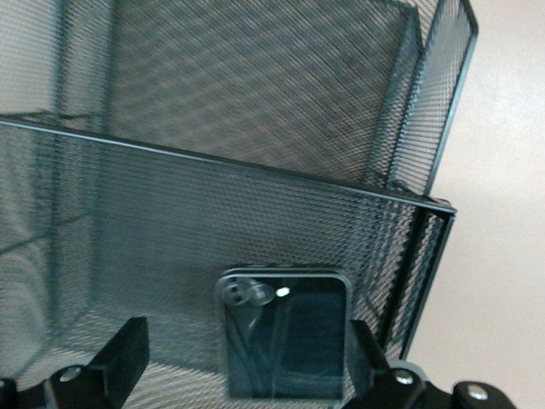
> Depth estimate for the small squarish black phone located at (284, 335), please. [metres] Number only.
0.198
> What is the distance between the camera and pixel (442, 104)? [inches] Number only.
7.7
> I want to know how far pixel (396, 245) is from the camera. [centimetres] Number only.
21.5
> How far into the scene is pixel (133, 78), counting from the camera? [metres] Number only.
0.288
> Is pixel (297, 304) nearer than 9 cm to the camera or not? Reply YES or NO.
NO
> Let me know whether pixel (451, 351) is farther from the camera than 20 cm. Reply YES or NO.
YES
